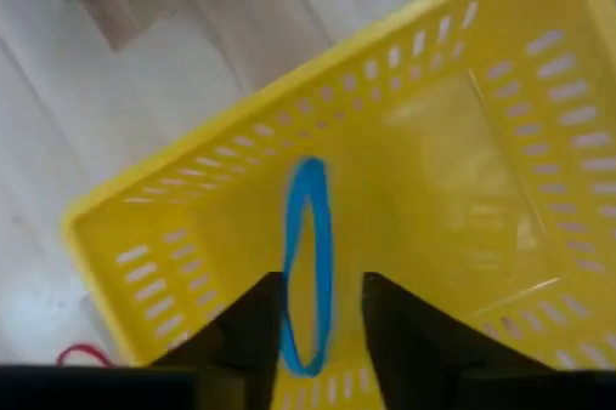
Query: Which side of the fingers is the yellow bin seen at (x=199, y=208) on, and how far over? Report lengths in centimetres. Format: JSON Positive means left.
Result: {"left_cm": 4.7}
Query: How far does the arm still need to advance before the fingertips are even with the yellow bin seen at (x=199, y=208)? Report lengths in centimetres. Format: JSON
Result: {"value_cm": 6.2}
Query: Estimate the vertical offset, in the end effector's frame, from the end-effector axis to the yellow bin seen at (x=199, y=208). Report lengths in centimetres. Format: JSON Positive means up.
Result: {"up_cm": 0.2}
